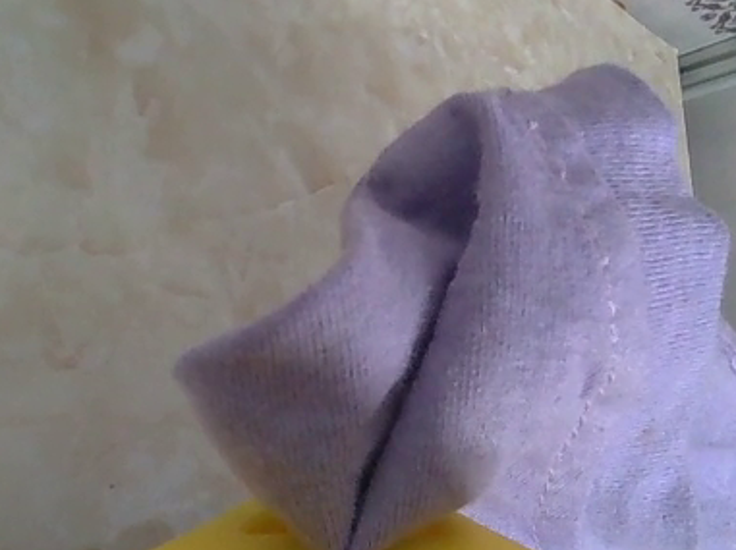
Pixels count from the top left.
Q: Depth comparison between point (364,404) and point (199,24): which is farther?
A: point (199,24)
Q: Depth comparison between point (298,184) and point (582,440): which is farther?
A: point (298,184)
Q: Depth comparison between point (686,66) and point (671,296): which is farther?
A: point (686,66)
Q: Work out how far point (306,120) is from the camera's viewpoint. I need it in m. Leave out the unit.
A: 0.377
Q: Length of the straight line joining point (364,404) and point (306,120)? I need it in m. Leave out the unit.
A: 0.319
